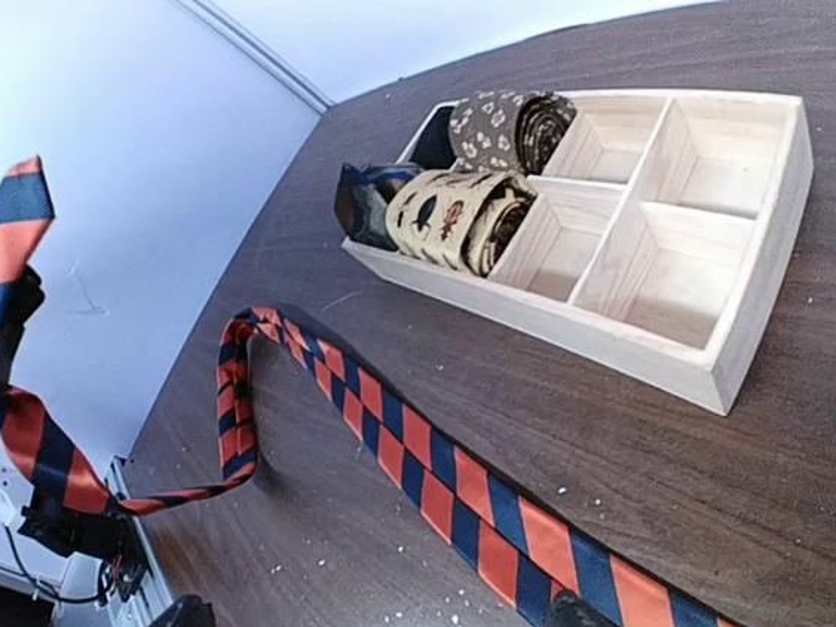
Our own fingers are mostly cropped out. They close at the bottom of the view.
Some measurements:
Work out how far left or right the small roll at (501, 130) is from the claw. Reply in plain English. 8.0 centimetres right to line up with the small roll at (501, 130).
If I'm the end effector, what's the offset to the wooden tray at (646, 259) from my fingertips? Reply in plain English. 15.3 centimetres right, 3.5 centimetres up and 18.8 centimetres forward, relative to the hand.
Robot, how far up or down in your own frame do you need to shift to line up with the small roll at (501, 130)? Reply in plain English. Moving 10.0 centimetres up aligns it.
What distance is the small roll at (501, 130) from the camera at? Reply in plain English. Around 28.4 centimetres.
